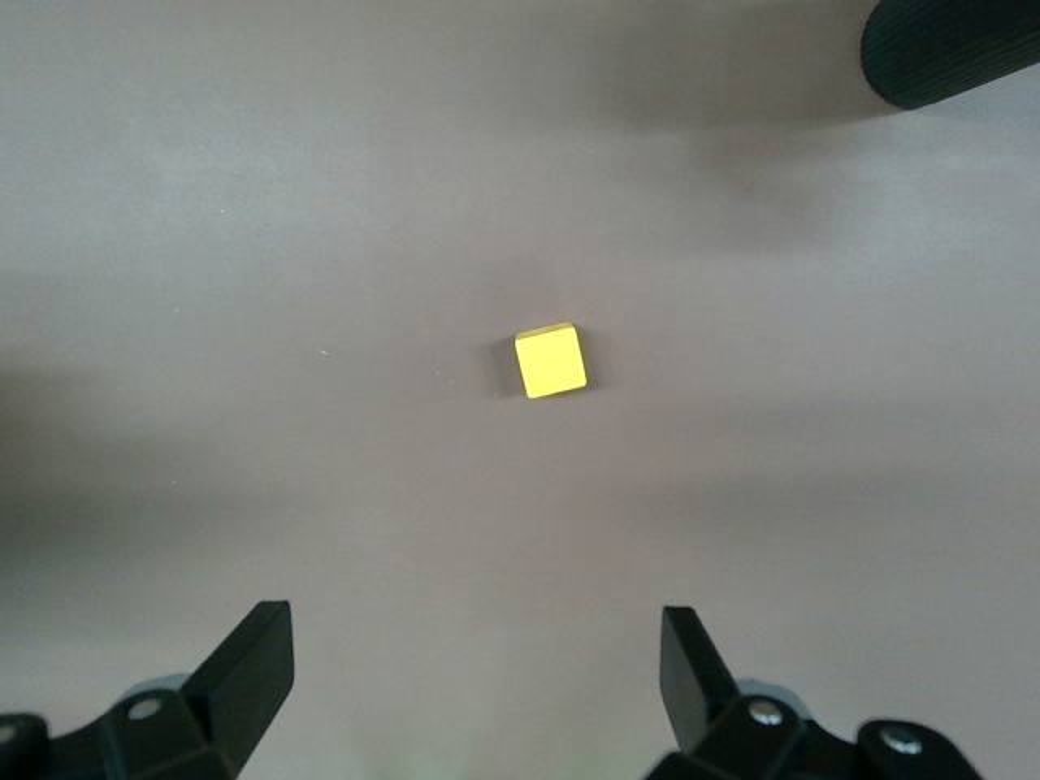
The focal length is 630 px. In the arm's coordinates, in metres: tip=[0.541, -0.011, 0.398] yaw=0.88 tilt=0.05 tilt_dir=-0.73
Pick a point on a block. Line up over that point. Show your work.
Block: pixel (546, 350)
Where the gripper would land: (508, 383)
Error right in the picture ≈ 0.032 m
Error up in the picture ≈ 0.034 m
Picture right, in the arm's axes = (cos(yaw), sin(yaw)) = (cos(0.88), sin(0.88)) = (0.637, 0.771)
Picture up, in the arm's axes = (-sin(yaw), cos(yaw)) = (-0.771, 0.637)
Move = error right · picture right + error up · picture up = 0.032 · (0.637, 0.771) + 0.034 · (-0.771, 0.637) = (-0.006, 0.046) m
Target = tip + move = (0.541, -0.011) + (-0.006, 0.046) = (0.535, 0.035) m
Length of the move = √((-0.006)² + 0.046²) = 0.046 m
Already lined up (within 0.02 m)? 0.046 ≥ 0.02, so no
